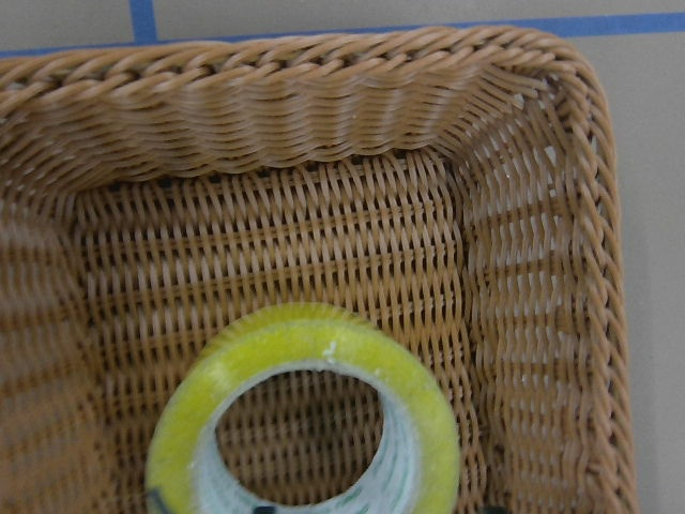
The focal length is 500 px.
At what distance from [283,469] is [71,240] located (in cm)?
14.0

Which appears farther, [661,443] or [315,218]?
[661,443]

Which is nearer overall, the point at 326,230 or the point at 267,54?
the point at 267,54

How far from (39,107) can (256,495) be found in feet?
0.60

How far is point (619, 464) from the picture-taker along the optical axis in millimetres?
195

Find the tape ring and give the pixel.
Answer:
(321, 333)

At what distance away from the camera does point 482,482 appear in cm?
25.2

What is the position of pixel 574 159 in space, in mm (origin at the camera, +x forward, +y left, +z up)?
(187, -87, 38)

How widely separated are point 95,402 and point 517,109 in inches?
8.54

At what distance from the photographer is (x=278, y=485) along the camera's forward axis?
9.20 inches

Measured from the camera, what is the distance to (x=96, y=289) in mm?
215

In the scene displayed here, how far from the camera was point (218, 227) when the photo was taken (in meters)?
0.22

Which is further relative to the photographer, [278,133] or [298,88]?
[278,133]

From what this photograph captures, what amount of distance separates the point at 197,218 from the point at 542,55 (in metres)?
0.15

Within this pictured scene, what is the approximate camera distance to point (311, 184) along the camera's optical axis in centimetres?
22.6

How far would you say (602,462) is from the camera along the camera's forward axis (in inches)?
7.72

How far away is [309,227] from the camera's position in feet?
0.75

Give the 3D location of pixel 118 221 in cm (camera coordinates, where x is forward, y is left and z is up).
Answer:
(21.4, 9.6, 1.6)
